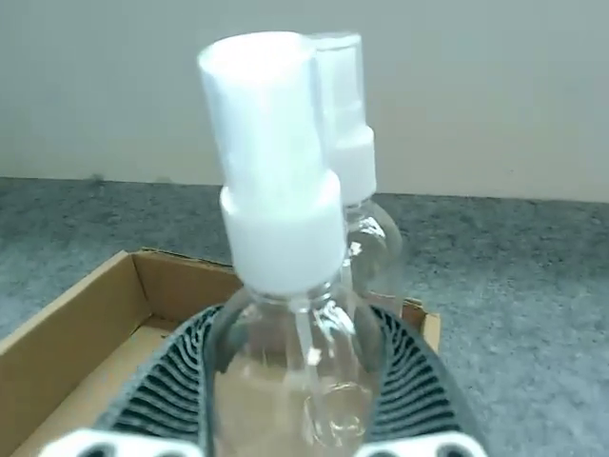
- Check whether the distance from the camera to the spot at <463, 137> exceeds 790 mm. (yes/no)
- No.
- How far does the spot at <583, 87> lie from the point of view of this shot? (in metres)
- About 0.297 m.
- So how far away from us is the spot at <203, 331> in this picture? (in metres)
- The spot at <203, 331> sits about 0.105 m away.
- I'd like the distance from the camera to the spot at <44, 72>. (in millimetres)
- Somewhere near 342 mm.
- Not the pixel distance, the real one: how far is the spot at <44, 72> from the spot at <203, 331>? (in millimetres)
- They're about 339 mm apart.
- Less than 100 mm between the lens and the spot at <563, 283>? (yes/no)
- No.
